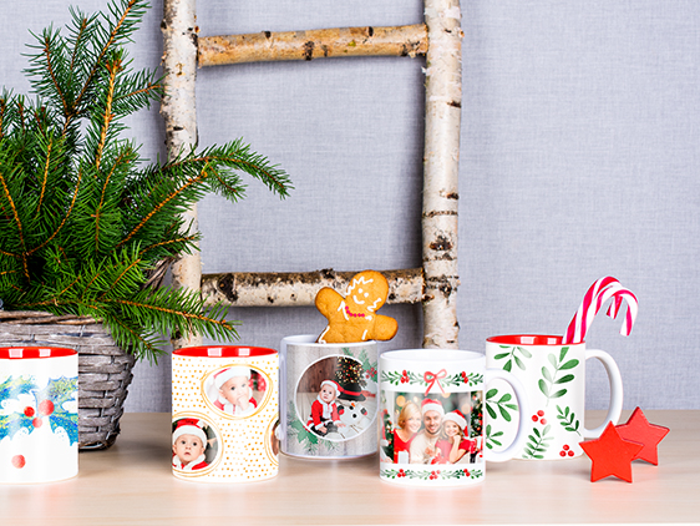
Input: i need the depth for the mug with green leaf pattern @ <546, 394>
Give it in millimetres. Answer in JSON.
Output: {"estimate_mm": 913}
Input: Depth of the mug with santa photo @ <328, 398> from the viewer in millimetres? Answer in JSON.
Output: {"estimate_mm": 908}
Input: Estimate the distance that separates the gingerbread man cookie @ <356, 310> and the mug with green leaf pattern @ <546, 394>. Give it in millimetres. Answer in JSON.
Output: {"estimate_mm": 166}
